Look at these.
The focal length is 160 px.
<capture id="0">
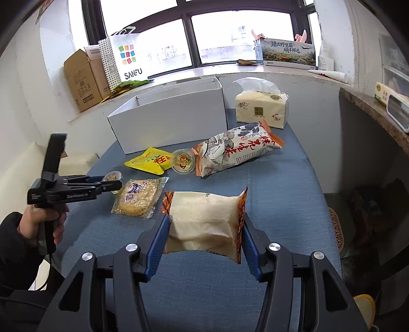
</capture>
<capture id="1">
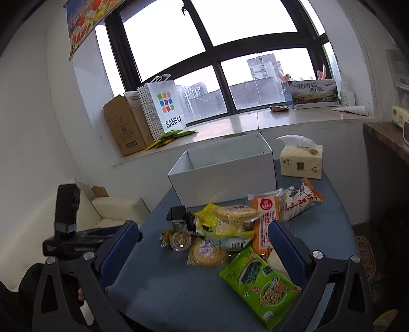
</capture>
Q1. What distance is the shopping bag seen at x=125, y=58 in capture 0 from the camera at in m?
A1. 0.68

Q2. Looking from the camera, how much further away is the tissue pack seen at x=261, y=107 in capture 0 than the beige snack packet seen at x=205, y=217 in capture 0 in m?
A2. 0.23

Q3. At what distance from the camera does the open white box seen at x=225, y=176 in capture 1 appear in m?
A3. 0.40

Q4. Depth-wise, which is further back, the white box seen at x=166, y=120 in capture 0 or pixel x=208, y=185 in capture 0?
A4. white box seen at x=166, y=120 in capture 0

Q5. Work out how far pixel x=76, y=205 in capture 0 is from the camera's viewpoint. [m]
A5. 0.29

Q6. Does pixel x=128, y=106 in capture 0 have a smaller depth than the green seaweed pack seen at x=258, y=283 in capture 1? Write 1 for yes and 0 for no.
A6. 0

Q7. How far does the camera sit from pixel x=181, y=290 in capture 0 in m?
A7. 0.15

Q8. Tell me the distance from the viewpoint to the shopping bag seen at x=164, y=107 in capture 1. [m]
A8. 0.95

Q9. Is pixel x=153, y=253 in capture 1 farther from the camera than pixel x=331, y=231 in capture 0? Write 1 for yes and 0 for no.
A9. 1

